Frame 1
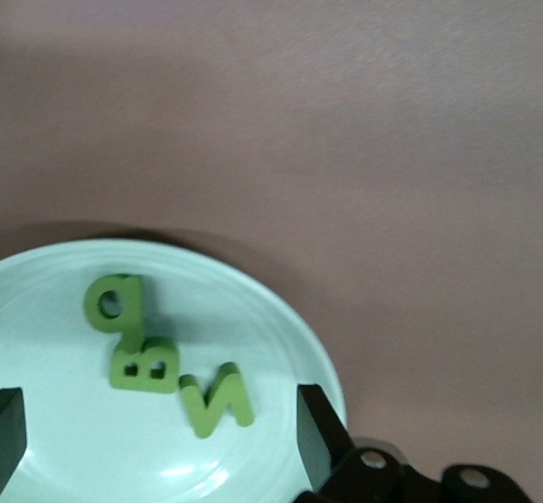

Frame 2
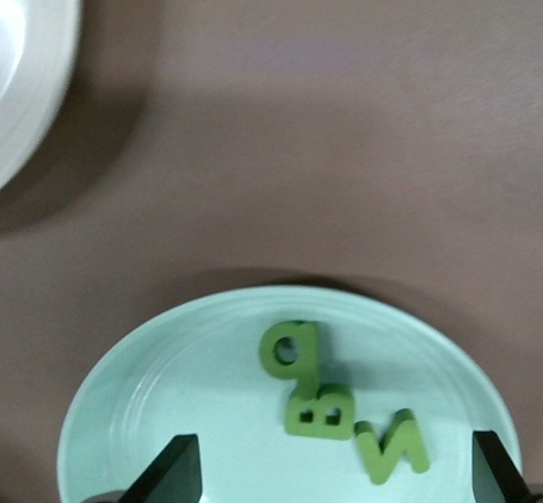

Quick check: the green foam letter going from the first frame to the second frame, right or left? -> Right.
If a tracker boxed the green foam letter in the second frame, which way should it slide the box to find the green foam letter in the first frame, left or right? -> Left.
